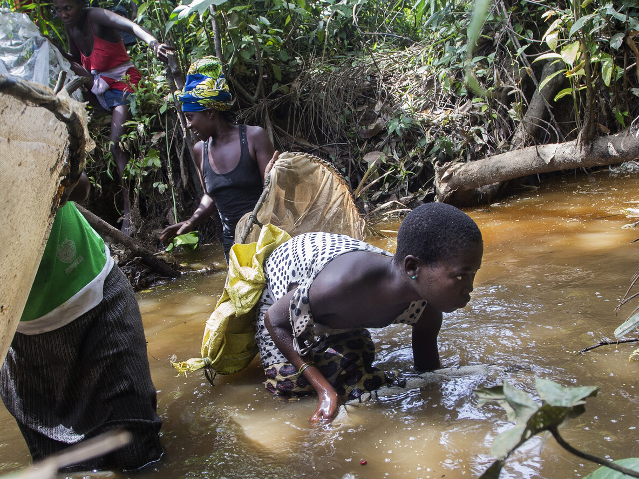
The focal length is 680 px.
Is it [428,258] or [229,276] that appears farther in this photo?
[229,276]

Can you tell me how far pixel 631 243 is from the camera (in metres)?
3.94

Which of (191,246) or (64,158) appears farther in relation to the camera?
(191,246)

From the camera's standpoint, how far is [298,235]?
3.03 m

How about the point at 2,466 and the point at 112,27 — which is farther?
the point at 112,27

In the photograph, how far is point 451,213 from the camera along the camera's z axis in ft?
7.51

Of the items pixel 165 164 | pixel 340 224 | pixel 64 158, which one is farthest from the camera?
pixel 165 164

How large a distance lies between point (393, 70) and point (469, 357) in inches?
172

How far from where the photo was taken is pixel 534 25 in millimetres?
6198

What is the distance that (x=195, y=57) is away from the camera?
5929 millimetres

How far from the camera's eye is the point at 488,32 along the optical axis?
20.7 ft

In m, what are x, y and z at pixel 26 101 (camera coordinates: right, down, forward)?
(-0.51, -0.24, 1.19)

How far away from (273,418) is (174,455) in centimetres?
42

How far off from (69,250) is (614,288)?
2478mm

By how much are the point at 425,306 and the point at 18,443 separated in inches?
65.7

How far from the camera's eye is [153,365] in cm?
331

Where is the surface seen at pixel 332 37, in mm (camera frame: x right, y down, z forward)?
(129, -2001, 6888)

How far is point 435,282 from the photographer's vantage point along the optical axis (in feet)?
7.49

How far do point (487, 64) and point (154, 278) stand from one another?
3478mm

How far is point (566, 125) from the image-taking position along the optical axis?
20.5ft

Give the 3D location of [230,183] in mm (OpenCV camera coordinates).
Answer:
(-550, -343, 4212)

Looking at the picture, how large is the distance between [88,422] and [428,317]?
1.30 m

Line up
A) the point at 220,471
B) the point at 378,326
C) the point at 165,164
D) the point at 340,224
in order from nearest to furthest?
the point at 220,471, the point at 378,326, the point at 340,224, the point at 165,164
